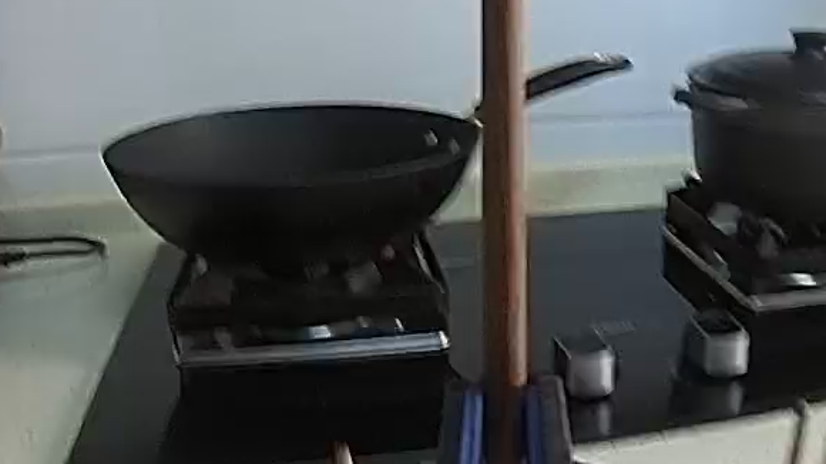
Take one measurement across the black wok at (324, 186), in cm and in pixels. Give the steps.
True size ≈ 25.6 cm
Opposite edges: (117, 186), (456, 186)
Apparent size = 456 − 117 = 339 px
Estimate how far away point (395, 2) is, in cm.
96.7
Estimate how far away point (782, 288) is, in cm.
73.1
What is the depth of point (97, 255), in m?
0.870
